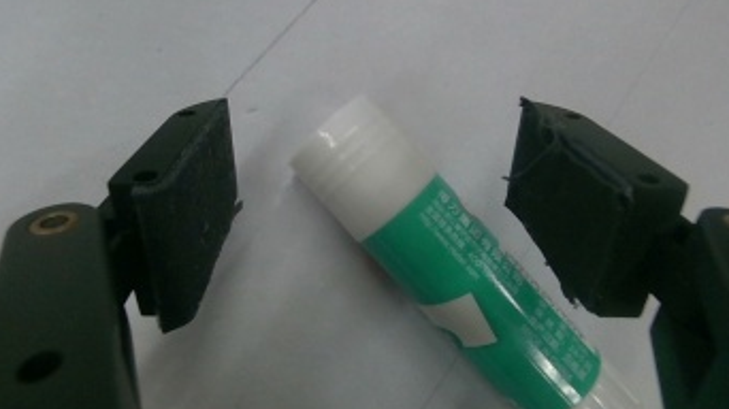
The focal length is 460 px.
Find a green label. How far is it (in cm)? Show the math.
Pixel: (435, 248)
Opposite edges: (401, 211), (575, 404)
Size in the image = sqrt((575 - 401)^2 + (404 - 211)^2) = 260 px
Actual size: about 5.7 cm
Distance from the camera = focal length * actual size / size in the image = 460 * 5.7 / 260 = 10.1 cm
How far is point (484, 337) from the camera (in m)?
0.102
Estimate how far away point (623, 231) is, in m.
0.076
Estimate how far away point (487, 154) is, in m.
0.135
